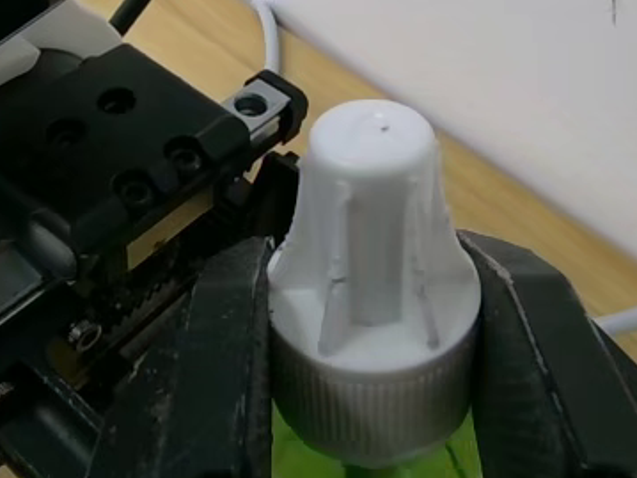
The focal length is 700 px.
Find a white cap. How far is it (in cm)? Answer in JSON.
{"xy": [371, 278], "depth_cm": 7.6}
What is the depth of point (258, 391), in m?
0.066
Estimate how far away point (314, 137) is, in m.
0.075
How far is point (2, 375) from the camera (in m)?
0.097
